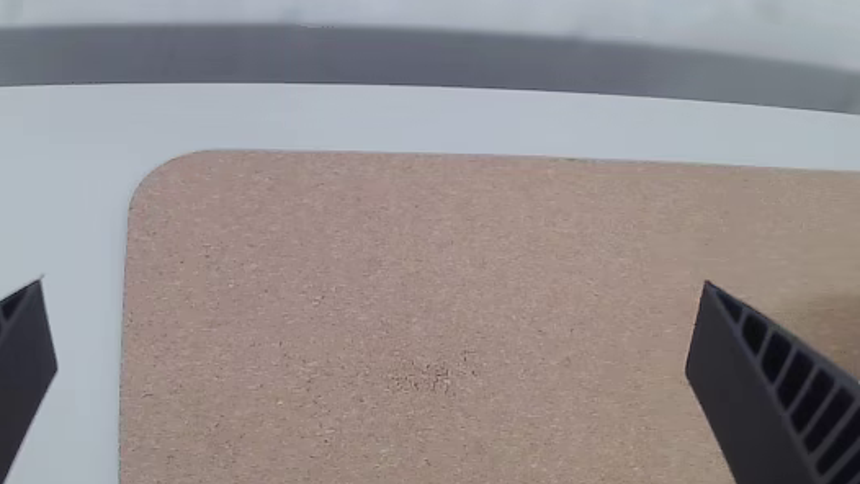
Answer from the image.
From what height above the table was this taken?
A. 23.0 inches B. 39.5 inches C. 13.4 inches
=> C.
